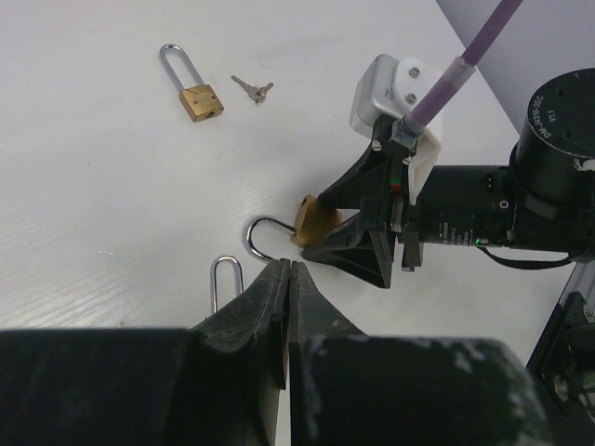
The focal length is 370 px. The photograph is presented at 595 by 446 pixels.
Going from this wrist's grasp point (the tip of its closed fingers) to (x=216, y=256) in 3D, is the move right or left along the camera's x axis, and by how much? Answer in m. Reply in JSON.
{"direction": "left", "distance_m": 0.063}

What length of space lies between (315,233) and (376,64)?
0.17 meters

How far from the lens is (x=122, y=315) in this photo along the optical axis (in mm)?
242

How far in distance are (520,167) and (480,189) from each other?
3.5 cm

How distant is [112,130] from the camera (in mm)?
278

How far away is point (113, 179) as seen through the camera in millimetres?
267

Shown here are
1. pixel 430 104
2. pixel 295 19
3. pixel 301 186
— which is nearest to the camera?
pixel 430 104

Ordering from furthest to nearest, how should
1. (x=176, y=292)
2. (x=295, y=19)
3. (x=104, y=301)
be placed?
(x=295, y=19), (x=176, y=292), (x=104, y=301)

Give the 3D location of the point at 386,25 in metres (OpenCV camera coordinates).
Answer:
(0.124, -0.295, 0.529)

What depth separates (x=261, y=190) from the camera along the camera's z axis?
33.0 centimetres

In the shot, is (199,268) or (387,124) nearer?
(387,124)

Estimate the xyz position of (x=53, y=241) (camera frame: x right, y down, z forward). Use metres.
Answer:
(-0.162, 0.009, 0.235)

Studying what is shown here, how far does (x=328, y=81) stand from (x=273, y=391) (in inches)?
15.66

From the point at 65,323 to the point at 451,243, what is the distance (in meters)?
0.26

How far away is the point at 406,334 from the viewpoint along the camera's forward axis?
36.5 cm

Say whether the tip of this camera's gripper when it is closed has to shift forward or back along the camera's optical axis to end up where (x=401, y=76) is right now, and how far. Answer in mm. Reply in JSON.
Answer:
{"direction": "forward", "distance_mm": 38}

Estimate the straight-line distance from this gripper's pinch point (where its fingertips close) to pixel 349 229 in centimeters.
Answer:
13.2

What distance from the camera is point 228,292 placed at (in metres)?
0.28

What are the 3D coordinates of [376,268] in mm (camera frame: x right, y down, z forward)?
(60, 33, 293)

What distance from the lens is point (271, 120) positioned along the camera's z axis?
361mm

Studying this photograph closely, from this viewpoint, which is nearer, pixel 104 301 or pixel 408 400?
pixel 408 400

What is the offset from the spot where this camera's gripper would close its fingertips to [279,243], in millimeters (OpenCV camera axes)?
(-15, -1, 172)

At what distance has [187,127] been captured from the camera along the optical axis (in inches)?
12.24

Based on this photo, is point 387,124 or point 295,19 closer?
point 387,124

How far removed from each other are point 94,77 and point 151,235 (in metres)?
0.14

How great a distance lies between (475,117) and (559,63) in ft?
0.63

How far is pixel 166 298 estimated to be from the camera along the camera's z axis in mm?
260
